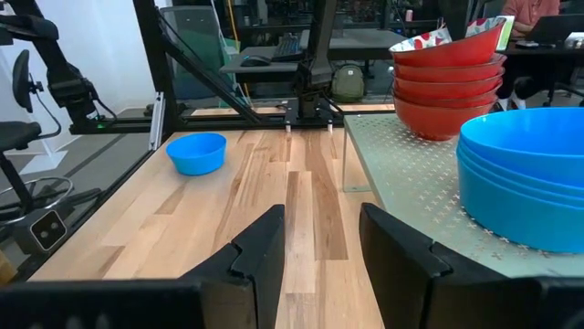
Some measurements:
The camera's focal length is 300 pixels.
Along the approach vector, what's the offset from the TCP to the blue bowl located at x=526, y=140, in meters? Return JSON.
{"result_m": 0.145}
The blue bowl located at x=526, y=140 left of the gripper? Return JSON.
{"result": false}
